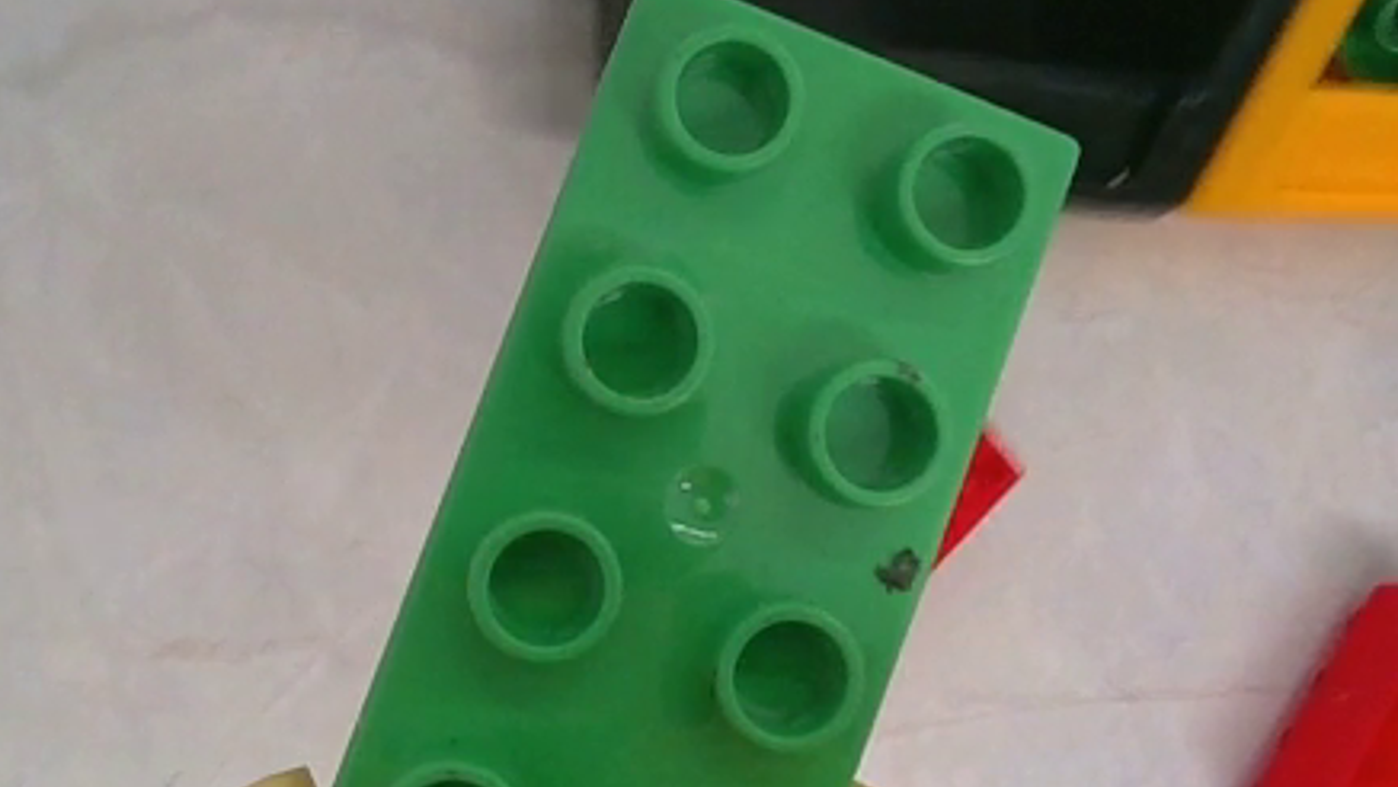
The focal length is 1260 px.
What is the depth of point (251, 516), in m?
0.223
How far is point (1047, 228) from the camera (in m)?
0.084
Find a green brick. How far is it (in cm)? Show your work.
Position in the image: (619, 718)
Opposite edges: (474, 425), (917, 594)
Size in pixels = sqrt((917 - 474)^2 + (594 - 425)^2) = 474 px
Physical size ≈ 3.1 cm
Depth = focal length * physical size / size in pixels = 1260 * 3.1 / 474 = 8.2 cm
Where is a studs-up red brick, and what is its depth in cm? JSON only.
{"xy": [1393, 756], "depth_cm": 24.8}
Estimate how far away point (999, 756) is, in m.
0.251
